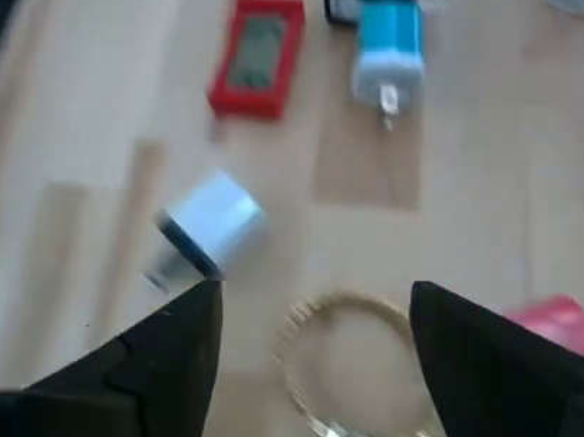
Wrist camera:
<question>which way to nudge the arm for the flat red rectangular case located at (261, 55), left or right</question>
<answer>I'd say left.</answer>
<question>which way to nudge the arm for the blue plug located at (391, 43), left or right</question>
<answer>I'd say right.</answer>
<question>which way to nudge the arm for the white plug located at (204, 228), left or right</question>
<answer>I'd say left.</answer>
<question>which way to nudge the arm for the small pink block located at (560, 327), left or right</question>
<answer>I'd say right.</answer>
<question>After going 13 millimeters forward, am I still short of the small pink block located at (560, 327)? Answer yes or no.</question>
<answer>yes</answer>
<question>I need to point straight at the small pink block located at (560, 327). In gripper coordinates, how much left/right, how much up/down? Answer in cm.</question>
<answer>The gripper should go 8.0 centimeters right and 2.7 centimeters down.</answer>
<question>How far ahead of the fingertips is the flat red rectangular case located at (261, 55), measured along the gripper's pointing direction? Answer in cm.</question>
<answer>13.9 centimeters in the pointing direction.</answer>
